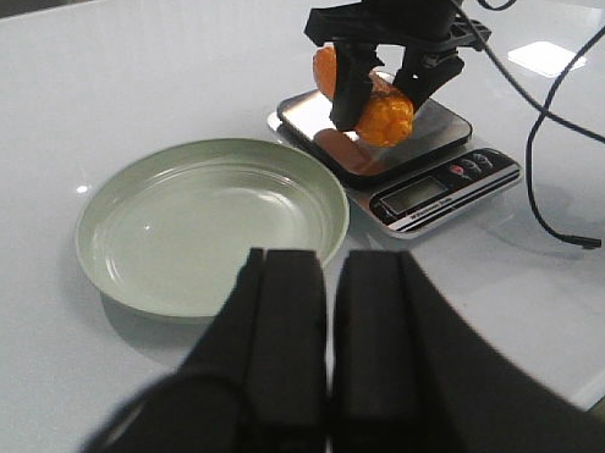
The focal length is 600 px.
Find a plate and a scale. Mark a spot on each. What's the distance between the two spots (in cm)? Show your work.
Plate: at (165, 235), depth: about 45.2 cm
Scale: at (416, 184), depth: about 47.9 cm
Difference across the image: about 19.6 cm
Depth difference = 47.9 - 45.2 = 2.7 cm
Straight-line distance = sqrt(difference across the image^2 + depth difference^2) = sqrt(19.6^2 + 2.7^2) = 19.8 cm
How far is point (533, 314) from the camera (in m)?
0.407
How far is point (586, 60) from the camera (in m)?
0.722
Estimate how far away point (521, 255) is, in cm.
45.2
